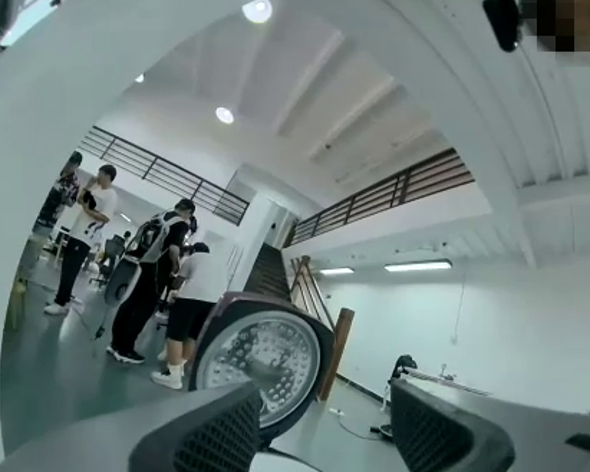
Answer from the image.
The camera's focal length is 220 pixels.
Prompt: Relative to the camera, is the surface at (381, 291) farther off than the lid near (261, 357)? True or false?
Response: true

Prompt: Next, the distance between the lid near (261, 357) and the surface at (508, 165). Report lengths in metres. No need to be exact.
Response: about 2.2 m

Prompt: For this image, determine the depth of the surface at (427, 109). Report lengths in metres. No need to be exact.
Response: about 1.2 m

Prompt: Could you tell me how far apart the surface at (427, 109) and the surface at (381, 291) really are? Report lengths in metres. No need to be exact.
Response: about 3.5 m

